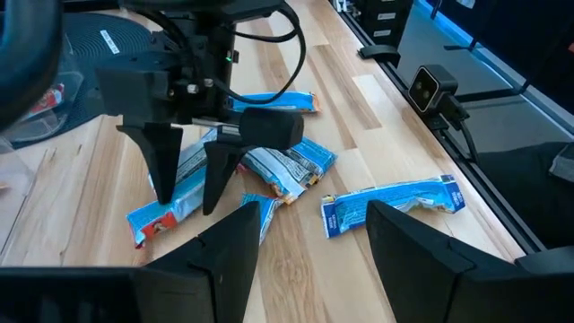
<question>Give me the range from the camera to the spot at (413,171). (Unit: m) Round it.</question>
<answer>It's 0.32 m away.</answer>
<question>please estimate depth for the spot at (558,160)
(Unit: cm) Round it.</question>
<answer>About 57 cm.</answer>
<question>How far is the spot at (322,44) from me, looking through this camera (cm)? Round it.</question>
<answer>Close to 49 cm.</answer>
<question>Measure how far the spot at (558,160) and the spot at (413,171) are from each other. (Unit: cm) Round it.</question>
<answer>About 48 cm apart.</answer>
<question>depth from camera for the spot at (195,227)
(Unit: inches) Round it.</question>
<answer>11 in or so.</answer>
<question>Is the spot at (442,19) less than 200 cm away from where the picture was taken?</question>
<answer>Nope.</answer>
